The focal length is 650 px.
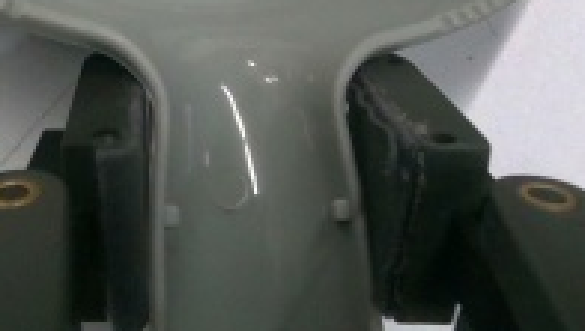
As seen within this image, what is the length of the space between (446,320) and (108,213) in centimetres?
4.6

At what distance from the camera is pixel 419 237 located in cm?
8.2

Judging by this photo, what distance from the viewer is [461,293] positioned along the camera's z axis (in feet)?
0.275

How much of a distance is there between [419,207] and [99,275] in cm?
4.0

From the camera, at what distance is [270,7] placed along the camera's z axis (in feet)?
0.358

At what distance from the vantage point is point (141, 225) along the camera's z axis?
7.9 centimetres

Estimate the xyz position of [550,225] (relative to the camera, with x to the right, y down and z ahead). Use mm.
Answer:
(28, 7, 76)

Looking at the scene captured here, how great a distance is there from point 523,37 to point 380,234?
78 mm

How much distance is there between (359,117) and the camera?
9.2 cm

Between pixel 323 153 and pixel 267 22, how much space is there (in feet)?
0.088

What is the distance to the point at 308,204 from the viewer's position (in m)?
0.088

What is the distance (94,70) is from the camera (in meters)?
0.092

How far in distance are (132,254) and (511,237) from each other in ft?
0.143

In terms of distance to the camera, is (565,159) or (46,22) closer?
(46,22)

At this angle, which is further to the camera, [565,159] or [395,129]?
[565,159]

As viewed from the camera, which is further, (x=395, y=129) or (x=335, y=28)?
(x=335, y=28)

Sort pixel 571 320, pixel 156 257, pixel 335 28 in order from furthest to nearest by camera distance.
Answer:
pixel 335 28 > pixel 156 257 > pixel 571 320

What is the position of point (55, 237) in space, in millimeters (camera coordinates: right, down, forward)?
(-25, 7, 65)

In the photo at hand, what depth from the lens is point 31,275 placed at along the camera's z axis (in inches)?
2.34

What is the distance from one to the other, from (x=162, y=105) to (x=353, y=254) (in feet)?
0.107

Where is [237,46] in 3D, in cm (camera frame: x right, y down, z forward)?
(-0.9, -1.8, 9.7)

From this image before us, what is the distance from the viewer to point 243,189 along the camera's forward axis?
0.088 meters

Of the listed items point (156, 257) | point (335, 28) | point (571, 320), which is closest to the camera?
point (571, 320)
